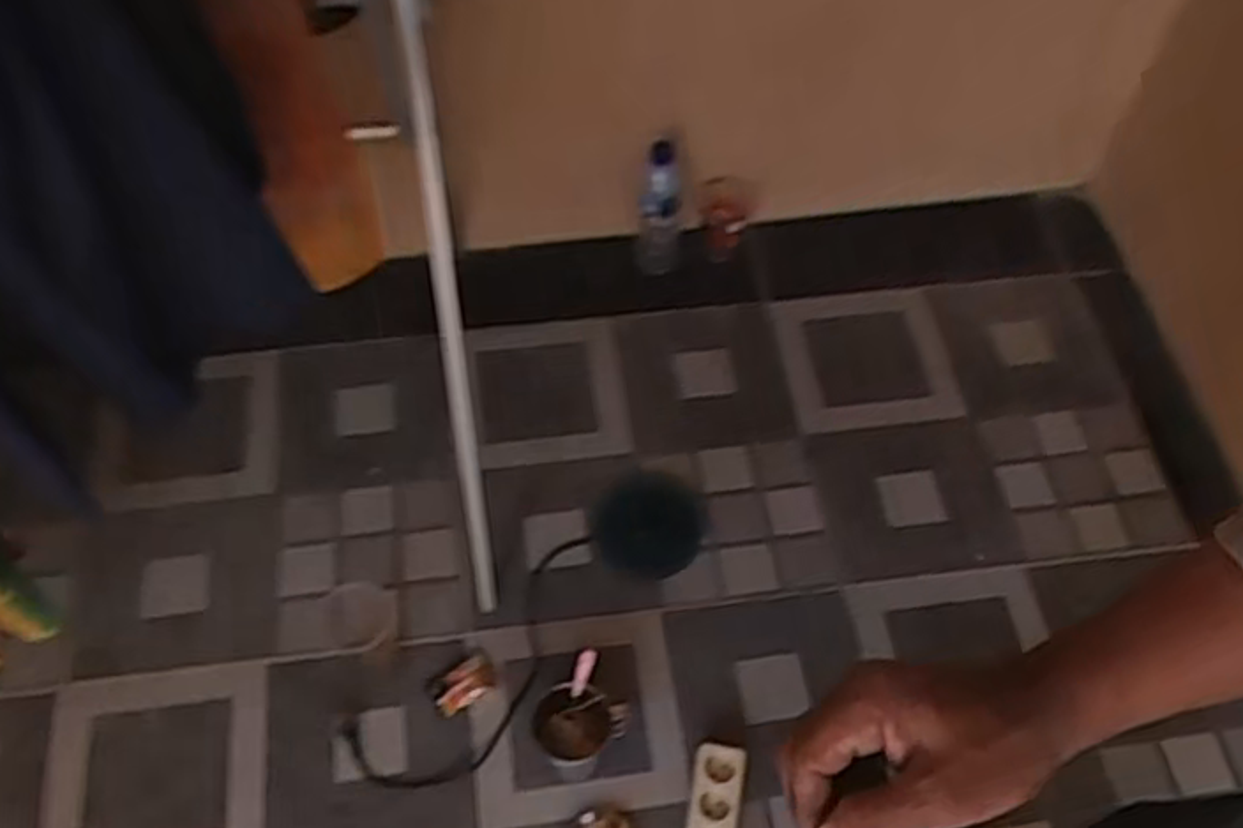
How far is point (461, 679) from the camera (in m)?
1.298
